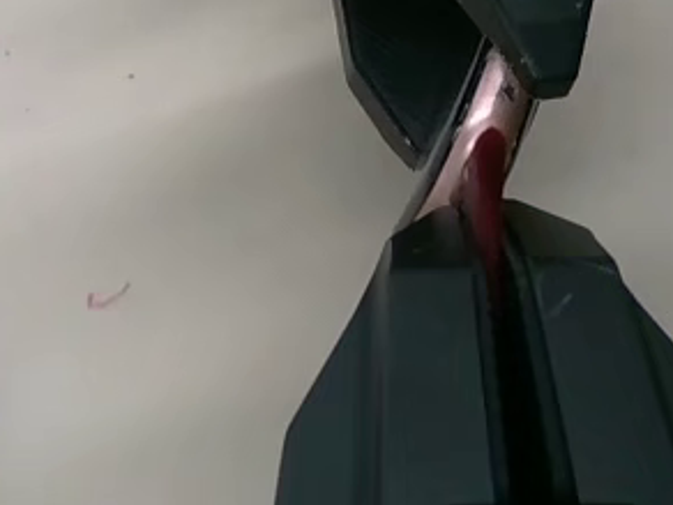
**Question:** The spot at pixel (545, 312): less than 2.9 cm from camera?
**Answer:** No.

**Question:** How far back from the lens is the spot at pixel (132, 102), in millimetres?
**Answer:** 263 mm.

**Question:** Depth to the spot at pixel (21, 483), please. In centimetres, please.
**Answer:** 21.2 cm.

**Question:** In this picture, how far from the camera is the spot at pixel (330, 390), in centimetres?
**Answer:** 7.1 cm.

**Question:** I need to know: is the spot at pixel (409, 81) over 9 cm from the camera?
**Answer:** Yes.

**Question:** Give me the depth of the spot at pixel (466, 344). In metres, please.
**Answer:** 0.069 m.

